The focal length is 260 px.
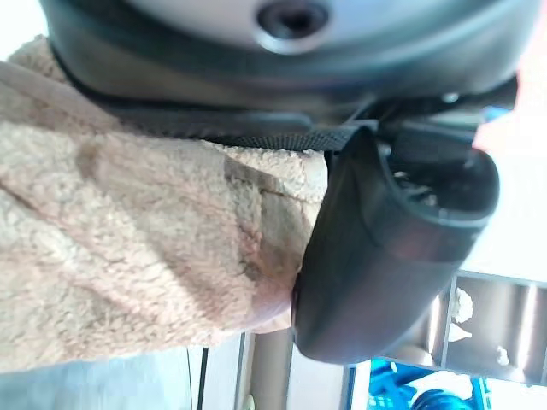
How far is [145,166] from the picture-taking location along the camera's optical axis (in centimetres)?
7.9

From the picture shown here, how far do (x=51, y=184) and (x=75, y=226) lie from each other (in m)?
0.01

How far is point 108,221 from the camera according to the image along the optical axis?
8.0 cm

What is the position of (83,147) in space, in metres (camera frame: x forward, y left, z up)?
(0.077, 0.060, 0.021)

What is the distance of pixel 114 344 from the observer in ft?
0.25

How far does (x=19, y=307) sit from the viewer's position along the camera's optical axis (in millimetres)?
75

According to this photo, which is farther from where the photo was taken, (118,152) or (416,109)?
(118,152)

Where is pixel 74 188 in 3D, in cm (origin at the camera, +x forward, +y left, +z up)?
(7.6, 6.3, 0.8)

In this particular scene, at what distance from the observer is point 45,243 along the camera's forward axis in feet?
0.24

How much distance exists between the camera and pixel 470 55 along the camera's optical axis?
4.3cm

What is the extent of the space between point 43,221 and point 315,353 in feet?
0.30

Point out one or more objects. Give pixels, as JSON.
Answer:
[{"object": "cloth", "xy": [129, 257]}]

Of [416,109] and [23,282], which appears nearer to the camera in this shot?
[416,109]

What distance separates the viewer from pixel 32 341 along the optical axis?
7.8cm

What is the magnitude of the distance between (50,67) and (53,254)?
51mm

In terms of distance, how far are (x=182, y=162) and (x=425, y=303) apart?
0.08m

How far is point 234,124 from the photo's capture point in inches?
2.55
